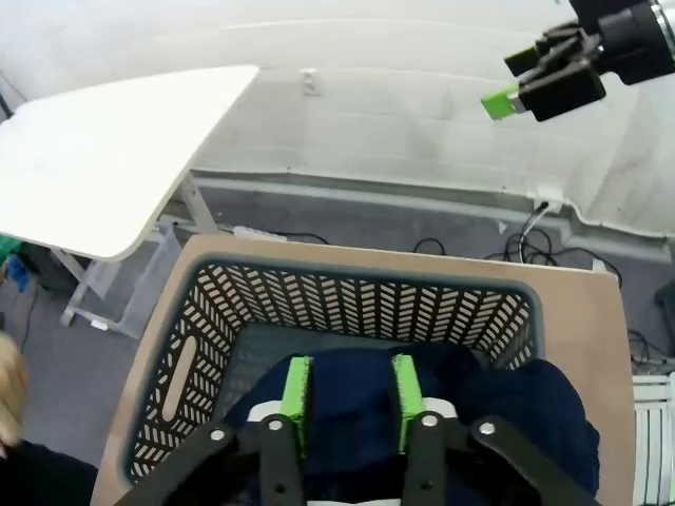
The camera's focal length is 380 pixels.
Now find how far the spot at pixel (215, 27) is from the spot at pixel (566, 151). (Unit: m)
1.44

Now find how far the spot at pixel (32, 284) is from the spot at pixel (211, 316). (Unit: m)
2.04

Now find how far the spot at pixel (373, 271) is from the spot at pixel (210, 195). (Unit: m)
1.74

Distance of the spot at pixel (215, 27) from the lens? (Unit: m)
1.23

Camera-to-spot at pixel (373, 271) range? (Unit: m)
0.31

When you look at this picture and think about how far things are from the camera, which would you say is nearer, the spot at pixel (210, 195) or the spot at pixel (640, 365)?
spot at pixel (640, 365)

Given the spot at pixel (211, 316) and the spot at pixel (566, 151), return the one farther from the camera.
spot at pixel (566, 151)

